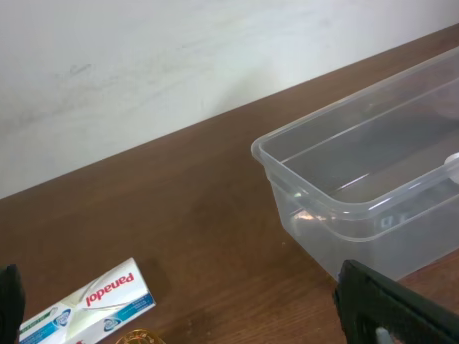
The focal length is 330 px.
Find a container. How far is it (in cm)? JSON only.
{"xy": [376, 209], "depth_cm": 19.4}
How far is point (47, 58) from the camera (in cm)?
53.3
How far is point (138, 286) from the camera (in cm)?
29.2
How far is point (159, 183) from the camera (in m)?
0.489
